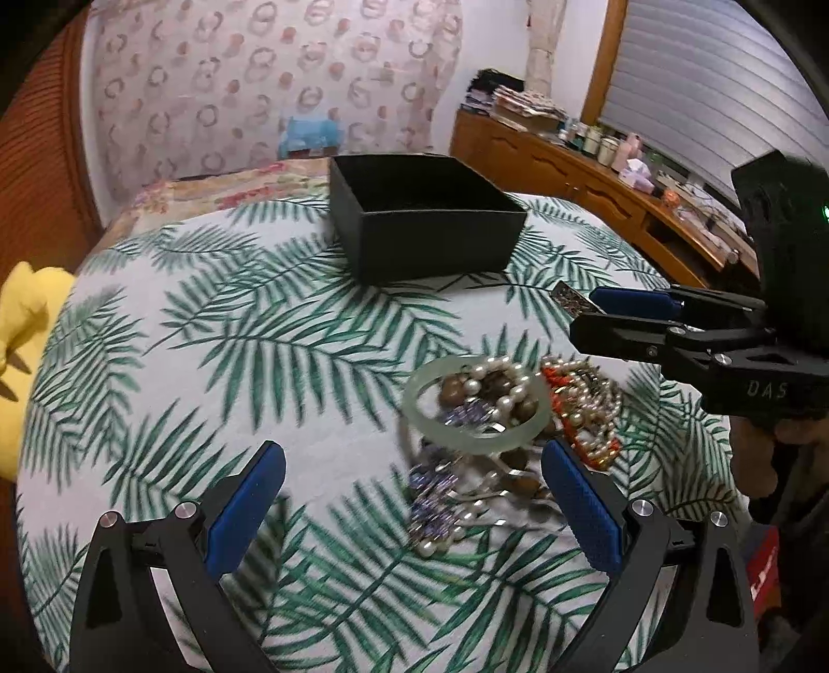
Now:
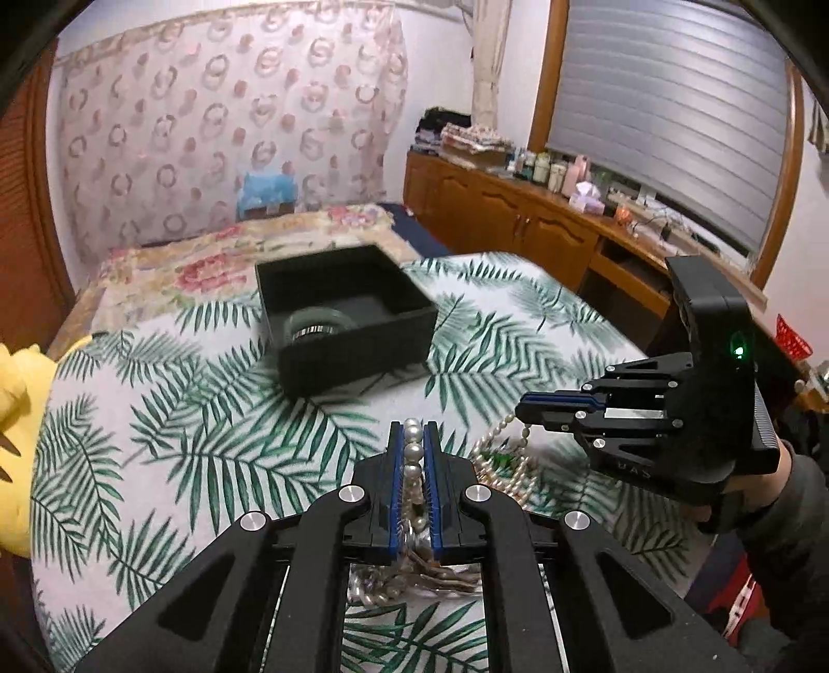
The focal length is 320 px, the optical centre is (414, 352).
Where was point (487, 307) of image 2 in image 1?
[557, 240]
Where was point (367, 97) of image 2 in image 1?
[419, 52]
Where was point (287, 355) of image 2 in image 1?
[371, 226]
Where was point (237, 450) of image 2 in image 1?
[293, 333]
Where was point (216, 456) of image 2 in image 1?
[267, 339]
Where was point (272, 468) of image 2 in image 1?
[336, 354]
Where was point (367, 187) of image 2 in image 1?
[413, 140]
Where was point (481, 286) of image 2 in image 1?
[548, 221]
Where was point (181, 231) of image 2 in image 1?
[219, 169]
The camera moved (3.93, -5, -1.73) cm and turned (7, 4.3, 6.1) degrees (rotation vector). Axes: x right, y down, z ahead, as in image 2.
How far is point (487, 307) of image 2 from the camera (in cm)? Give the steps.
Same point in image 1: (557, 240)
Lens distortion: too large to triangulate
Estimated depth ≈ 36.0 cm
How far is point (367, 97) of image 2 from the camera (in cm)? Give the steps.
Same point in image 1: (419, 52)
Lens distortion: too large to triangulate
Estimated depth ≈ 153.0 cm
